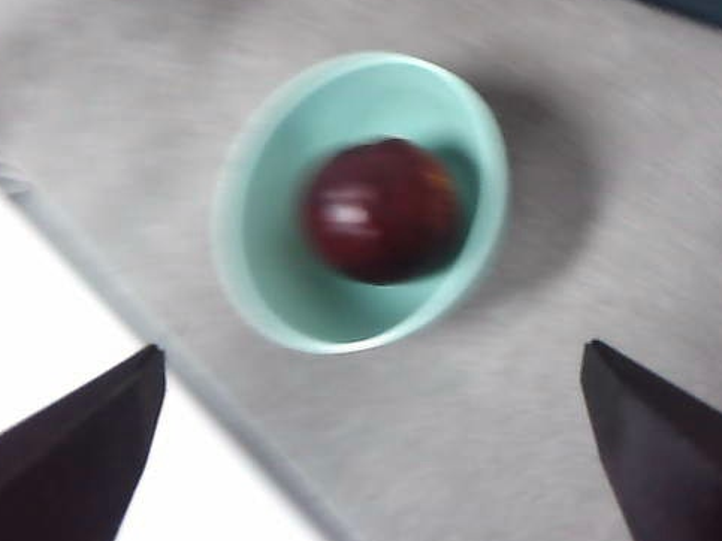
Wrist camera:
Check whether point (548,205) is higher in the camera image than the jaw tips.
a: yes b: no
a: yes
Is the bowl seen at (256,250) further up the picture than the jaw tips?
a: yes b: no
a: yes
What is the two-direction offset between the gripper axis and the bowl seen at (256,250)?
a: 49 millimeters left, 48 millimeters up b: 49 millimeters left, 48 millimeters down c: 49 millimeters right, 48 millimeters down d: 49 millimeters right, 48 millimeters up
b: 49 millimeters left, 48 millimeters down
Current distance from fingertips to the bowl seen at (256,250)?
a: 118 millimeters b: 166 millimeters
b: 166 millimeters
